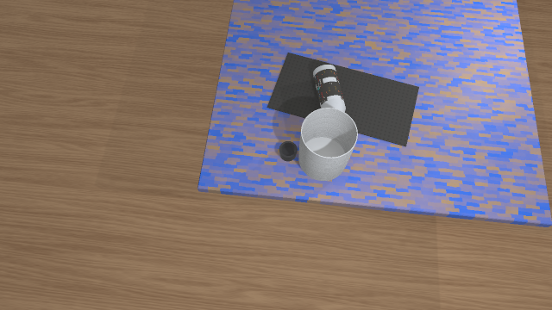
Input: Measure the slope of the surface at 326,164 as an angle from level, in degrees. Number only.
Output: 90
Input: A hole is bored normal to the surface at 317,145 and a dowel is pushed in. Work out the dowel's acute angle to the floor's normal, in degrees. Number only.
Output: 0
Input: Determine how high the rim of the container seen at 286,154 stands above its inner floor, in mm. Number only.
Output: 26
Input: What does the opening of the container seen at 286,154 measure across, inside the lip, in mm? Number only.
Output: 39
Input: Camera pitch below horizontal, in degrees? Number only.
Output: 66
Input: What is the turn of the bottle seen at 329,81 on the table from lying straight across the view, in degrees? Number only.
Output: 81
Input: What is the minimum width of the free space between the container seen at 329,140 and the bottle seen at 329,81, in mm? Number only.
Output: 10
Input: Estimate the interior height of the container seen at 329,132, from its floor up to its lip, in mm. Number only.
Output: 149
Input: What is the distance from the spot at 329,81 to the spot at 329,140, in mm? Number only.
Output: 163
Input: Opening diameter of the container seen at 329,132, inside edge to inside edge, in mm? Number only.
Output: 130
